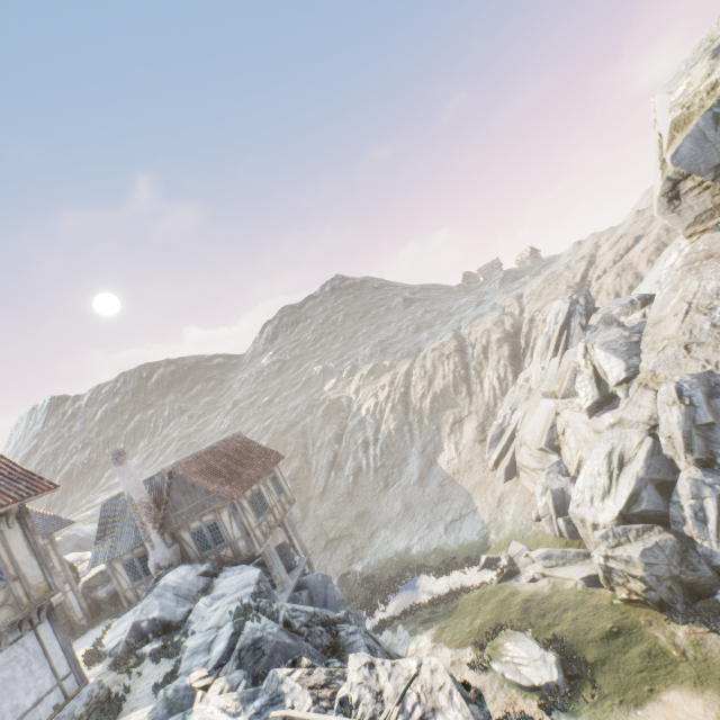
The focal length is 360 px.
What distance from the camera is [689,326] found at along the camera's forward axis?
1859 centimetres

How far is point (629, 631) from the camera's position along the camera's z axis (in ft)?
46.9

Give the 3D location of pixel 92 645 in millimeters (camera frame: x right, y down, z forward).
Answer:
(-12675, 13529, 17078)

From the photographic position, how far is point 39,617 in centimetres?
1099

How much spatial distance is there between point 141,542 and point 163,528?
2.08 m

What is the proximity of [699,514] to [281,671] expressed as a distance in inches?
692

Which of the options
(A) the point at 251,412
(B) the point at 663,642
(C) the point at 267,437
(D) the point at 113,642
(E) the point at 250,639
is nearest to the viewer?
(E) the point at 250,639

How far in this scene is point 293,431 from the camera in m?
60.5

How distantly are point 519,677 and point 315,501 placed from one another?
31843mm

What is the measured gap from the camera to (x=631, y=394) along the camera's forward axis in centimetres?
2080

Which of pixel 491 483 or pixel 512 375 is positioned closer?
pixel 491 483

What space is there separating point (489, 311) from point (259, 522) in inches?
2161

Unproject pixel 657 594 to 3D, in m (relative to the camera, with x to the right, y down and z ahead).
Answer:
(12.03, 9.48, 14.55)

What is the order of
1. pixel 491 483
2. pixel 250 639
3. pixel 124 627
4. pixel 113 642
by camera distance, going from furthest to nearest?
pixel 491 483, pixel 124 627, pixel 113 642, pixel 250 639

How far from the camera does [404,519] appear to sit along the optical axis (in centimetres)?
3438

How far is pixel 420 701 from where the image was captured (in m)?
5.98

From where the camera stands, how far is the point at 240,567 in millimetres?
17562

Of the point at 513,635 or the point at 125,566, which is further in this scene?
the point at 125,566

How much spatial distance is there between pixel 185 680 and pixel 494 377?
39299 millimetres

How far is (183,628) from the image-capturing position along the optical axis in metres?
13.7

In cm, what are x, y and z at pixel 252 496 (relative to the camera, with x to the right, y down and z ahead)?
(-609, 774, 2039)

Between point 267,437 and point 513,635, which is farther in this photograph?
point 267,437

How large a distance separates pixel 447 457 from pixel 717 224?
28.3m
